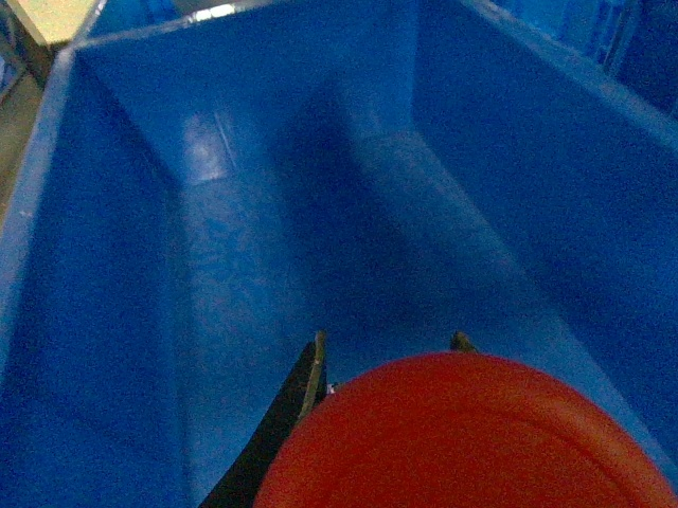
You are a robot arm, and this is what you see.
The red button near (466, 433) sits 58 mm from the camera.
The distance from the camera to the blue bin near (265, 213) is 453 mm.
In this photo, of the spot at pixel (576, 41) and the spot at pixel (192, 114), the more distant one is the spot at pixel (576, 41).
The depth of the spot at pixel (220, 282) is 401 mm.
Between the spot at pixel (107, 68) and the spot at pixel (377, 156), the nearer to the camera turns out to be the spot at pixel (107, 68).
